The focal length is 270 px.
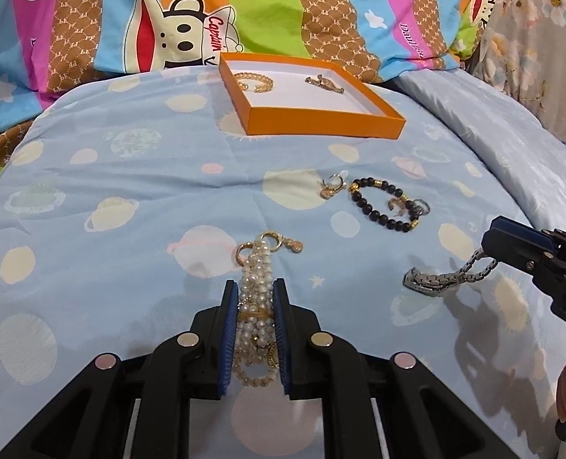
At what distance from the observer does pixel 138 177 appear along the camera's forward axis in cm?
19.9

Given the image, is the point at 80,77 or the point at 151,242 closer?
the point at 151,242

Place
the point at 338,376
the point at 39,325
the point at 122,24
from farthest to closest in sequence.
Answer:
1. the point at 122,24
2. the point at 39,325
3. the point at 338,376

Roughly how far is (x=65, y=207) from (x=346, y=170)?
0.812 ft

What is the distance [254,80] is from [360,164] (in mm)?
207

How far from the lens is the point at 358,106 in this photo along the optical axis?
1.215 feet

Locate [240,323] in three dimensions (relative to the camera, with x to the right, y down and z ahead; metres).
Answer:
(-0.018, 0.041, 0.114)

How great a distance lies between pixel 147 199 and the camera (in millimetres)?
187

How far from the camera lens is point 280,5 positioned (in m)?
0.391

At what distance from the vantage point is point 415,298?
180 millimetres

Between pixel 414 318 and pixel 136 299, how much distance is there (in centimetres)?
18.2

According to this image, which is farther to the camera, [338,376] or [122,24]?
[122,24]

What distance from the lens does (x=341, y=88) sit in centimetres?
40.9

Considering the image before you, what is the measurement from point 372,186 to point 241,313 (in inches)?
7.30

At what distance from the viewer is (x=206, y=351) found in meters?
0.077

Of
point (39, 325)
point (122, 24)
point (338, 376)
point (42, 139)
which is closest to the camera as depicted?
point (338, 376)

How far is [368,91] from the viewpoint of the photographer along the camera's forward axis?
359mm

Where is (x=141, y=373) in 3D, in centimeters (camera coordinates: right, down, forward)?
(-4.1, 4.5, 6.6)

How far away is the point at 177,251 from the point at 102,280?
0.176 feet

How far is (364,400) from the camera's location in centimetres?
5.6

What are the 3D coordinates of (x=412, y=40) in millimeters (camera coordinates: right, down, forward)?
(363, -491, 539)

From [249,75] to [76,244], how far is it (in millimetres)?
328

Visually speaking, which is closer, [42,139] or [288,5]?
[42,139]
